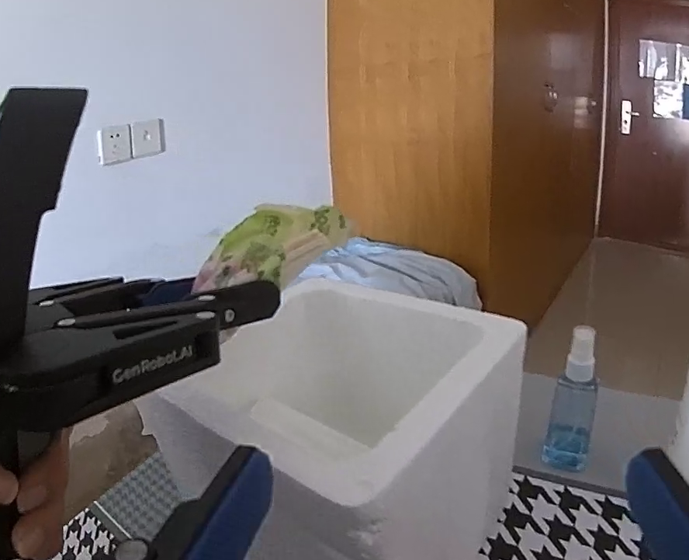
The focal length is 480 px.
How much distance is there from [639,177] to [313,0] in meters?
2.870

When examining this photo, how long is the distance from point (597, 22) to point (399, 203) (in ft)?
7.563

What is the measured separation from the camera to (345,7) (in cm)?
140.4

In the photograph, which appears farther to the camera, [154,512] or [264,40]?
[264,40]

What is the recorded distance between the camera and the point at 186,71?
1.106m

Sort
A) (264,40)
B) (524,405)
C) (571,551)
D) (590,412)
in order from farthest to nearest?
(264,40), (524,405), (590,412), (571,551)

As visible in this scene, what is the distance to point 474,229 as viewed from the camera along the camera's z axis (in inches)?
55.25

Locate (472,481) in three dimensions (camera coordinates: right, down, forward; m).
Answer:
(0.069, 0.113, 0.241)

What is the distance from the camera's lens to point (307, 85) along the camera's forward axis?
1469 mm

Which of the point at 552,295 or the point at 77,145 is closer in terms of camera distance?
the point at 77,145

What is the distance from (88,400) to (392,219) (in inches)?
58.30

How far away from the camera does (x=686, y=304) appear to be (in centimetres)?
216.3

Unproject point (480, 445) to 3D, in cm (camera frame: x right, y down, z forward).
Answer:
(7.2, 9.0, 24.0)

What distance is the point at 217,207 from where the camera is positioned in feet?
4.226

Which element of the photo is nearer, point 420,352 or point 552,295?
point 420,352

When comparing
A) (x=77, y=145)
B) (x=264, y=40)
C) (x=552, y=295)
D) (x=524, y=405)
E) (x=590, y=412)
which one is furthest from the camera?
(x=552, y=295)

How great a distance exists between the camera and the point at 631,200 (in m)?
3.140

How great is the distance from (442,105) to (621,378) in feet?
4.183

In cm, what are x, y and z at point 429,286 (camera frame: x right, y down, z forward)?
(24.1, 1.7, 133.8)

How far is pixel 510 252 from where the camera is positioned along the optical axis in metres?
1.589

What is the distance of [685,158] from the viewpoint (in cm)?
277.9

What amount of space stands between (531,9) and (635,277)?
75.62 inches

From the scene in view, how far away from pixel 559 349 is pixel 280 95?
152.6 centimetres
